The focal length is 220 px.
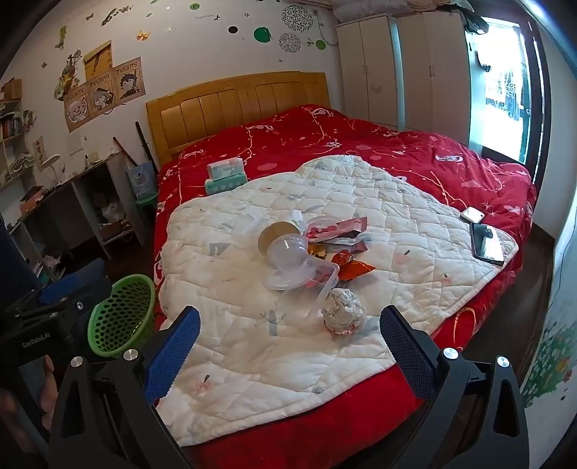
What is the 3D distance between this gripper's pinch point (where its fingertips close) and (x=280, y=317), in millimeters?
173

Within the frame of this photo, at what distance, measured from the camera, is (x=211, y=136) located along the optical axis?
1.628 meters

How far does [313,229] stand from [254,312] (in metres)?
0.212

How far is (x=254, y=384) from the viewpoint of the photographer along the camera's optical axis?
8.10 inches

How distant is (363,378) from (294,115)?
191.8 cm

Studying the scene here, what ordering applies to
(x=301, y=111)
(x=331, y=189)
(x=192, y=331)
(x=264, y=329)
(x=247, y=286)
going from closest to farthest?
(x=192, y=331) → (x=264, y=329) → (x=247, y=286) → (x=331, y=189) → (x=301, y=111)

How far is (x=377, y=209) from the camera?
0.519 metres

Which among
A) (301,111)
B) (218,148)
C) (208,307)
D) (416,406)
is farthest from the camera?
(301,111)

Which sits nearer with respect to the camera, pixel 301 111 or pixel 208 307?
pixel 208 307

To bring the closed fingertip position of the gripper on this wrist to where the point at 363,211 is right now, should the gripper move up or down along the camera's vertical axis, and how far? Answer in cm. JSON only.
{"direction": "up", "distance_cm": 11.7}

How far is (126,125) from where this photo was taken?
4.383ft

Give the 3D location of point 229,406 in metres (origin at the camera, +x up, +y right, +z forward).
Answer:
(-0.168, -0.061, 0.181)

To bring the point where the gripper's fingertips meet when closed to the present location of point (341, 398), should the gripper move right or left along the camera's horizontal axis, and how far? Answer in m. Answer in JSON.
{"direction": "right", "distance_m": 0.053}

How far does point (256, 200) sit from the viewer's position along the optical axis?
63.3 cm

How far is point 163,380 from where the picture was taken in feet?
0.216

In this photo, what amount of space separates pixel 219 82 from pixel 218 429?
213.7 centimetres

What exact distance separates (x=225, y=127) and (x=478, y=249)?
1.937 meters

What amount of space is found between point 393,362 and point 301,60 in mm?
2517

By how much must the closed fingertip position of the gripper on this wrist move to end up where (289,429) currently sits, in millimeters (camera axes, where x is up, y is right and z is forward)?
(-141, 0, 30)

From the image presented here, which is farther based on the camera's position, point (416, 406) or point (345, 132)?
point (345, 132)

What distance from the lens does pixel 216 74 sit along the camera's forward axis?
4.814 feet

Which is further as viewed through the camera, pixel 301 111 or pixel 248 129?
pixel 301 111

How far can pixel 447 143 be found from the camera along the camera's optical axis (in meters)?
1.003

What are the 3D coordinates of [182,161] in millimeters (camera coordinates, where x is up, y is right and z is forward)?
(585, -730, 1336)

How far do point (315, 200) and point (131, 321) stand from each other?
0.697 m

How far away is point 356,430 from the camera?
0.150 metres

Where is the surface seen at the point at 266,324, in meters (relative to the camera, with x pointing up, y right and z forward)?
(-0.106, -0.029, 0.283)
